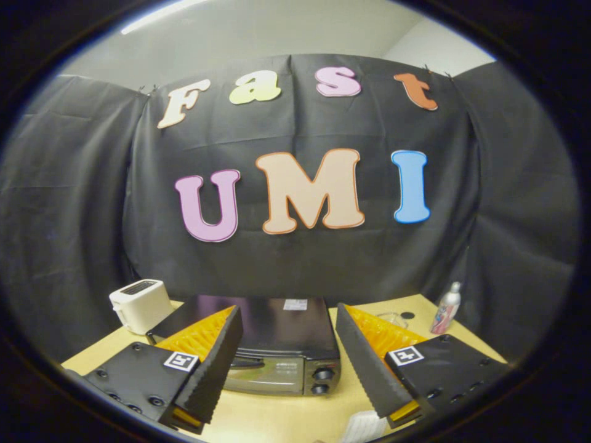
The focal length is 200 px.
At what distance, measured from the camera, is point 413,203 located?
66.8 centimetres

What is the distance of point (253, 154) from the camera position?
0.701 m

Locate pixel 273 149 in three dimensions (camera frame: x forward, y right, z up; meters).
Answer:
(0.693, -0.081, 0.305)

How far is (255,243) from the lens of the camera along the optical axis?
0.729m

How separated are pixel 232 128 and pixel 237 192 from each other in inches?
12.29

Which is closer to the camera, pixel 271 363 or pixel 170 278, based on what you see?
pixel 271 363

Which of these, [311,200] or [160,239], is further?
[160,239]

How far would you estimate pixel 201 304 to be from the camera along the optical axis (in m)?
0.403

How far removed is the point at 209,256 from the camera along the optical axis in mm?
756

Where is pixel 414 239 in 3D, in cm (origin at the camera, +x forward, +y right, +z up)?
(68.3, 46.2, -7.6)

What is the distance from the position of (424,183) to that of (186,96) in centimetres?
120.3

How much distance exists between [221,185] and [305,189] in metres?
0.316

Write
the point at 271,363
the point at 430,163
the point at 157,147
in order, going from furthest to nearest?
the point at 157,147 → the point at 430,163 → the point at 271,363

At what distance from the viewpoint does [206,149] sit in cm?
72.3

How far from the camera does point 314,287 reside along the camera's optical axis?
2.381 ft

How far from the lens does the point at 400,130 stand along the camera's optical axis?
64.6 centimetres

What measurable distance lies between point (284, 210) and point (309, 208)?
0.297 feet

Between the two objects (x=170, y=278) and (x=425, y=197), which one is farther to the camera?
(x=170, y=278)

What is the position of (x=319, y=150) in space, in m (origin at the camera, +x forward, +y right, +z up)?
(0.679, 0.085, 0.292)

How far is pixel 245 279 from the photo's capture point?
0.749m

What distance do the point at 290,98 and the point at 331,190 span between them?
0.477 metres

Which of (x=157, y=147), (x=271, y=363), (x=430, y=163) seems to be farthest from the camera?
(x=157, y=147)

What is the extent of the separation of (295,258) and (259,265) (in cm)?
14.3
